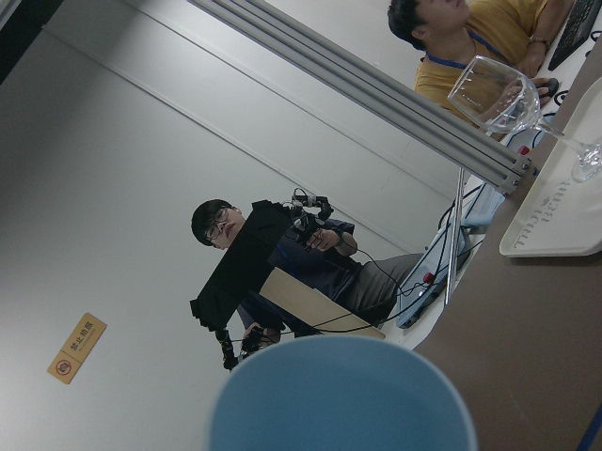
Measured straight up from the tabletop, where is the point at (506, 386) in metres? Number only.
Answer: 0.000
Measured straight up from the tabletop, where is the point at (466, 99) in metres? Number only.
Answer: 0.179
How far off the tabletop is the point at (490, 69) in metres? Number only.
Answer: 0.176
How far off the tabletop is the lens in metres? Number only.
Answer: 0.267
